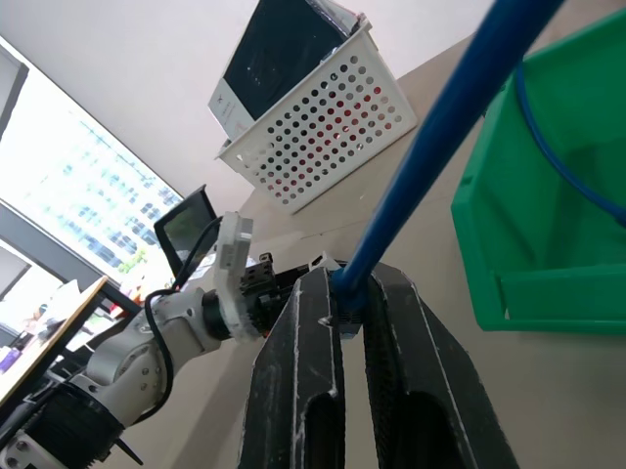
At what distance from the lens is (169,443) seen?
14.31 inches

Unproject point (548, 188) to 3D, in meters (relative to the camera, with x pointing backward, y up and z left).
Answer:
(-0.229, 0.029, -0.143)

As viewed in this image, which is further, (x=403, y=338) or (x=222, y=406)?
(x=222, y=406)

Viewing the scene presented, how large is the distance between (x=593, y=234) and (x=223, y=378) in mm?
325

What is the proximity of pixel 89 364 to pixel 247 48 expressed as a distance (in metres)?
0.43

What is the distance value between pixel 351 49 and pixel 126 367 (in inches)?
15.17

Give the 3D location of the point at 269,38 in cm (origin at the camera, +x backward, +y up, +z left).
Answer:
(-50.1, 25.9, 5.1)

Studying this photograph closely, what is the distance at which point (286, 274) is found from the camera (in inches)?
13.44

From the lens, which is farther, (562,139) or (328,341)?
(562,139)

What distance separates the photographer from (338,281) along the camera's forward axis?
85 mm

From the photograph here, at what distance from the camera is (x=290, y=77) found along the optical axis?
0.49 metres

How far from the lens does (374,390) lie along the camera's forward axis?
7.2 centimetres

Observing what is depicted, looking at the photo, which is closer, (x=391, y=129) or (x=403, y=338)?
(x=403, y=338)

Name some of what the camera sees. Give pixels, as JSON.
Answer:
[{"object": "blue cable", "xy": [440, 137]}]

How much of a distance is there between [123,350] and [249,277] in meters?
0.11

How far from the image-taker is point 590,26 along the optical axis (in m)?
0.22

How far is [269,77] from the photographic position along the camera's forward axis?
0.51m

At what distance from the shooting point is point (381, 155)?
0.49 metres
